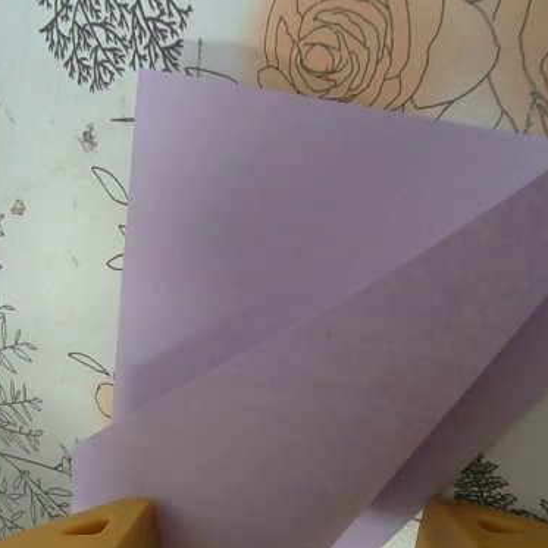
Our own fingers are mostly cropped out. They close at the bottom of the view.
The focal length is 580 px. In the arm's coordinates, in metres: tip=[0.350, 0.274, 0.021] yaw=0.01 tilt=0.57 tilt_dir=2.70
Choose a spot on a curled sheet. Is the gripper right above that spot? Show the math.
Curled sheet: at (265, 442)
Spot straight below the gripper: (294, 527)
Error right in the picture ≈ -0.003 m
Error up in the picture ≈ 0.015 m
Picture right, in the arm's axes = (cos(yaw), sin(yaw)) = (cos(0.01), sin(0.01)) = (1.000, 0.010)
Picture up, in the arm's axes = (-sin(yaw), cos(yaw)) = (-0.010, 1.000)
Move = error right · picture right + error up · picture up = -0.003 · (1.000, 0.010) + 0.015 · (-0.010, 1.000) = (-0.003, 0.015) m
New position = tip + move = (0.350, 0.274) + (-0.003, 0.015) = (0.347, 0.289) m
Distance to move = √((-0.003)² + 0.015²) = 0.015 m
Lined up (within 0.02 m)? 0.015 < 0.02, so yes
